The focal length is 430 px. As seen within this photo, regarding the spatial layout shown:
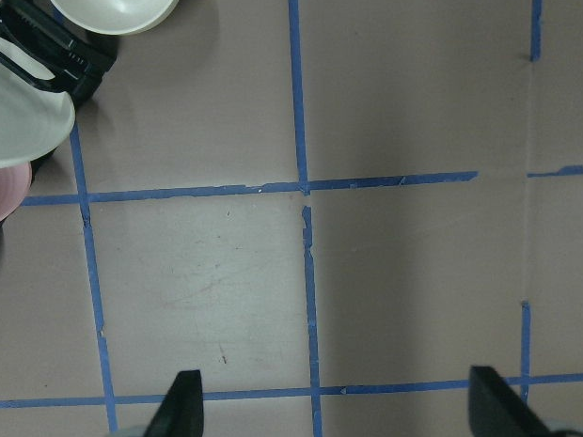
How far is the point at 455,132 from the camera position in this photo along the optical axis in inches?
17.86

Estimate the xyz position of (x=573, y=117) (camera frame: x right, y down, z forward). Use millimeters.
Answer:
(293, -106, 446)

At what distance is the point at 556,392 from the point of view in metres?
0.498

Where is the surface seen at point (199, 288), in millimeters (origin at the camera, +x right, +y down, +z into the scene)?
(-103, 80, 493)

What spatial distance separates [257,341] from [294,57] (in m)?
0.315

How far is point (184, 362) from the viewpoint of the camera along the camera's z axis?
50.8cm

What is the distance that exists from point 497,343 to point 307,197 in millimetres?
274

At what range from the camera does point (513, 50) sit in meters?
0.438

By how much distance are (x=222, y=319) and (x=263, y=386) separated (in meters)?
0.094

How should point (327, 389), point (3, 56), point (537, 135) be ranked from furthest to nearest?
1. point (327, 389)
2. point (537, 135)
3. point (3, 56)

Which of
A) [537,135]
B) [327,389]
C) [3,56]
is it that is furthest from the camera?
[327,389]

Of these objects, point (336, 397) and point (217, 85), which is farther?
point (336, 397)

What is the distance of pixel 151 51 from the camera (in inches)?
17.85

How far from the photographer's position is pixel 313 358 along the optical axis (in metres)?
0.501

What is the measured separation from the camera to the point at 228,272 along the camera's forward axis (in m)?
0.488

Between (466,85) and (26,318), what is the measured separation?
0.551m

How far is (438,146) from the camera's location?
45.7cm

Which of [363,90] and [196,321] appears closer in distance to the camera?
[363,90]

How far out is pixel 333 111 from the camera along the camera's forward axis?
457 mm

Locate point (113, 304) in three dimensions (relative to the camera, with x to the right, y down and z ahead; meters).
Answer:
(-0.203, 0.098, 0.499)

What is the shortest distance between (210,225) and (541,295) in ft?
1.235

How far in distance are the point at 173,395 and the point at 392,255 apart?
0.381 m

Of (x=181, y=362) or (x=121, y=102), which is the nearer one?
(x=121, y=102)
